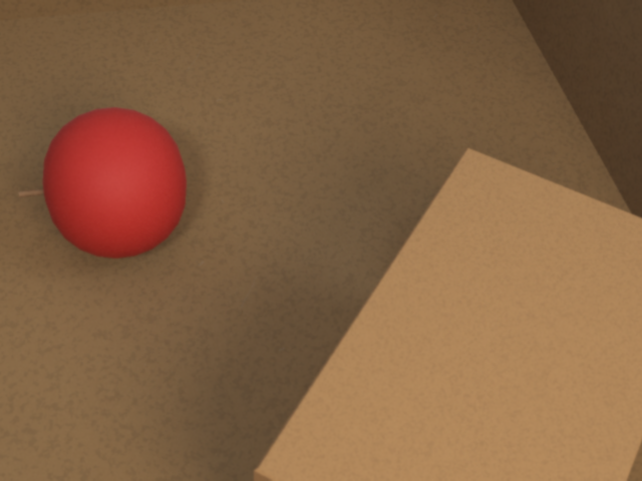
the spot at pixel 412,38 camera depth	58.4 centimetres
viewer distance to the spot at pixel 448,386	31.7 centimetres
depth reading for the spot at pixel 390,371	31.9 centimetres
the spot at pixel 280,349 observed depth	44.3 centimetres
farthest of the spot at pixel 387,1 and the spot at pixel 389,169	the spot at pixel 387,1
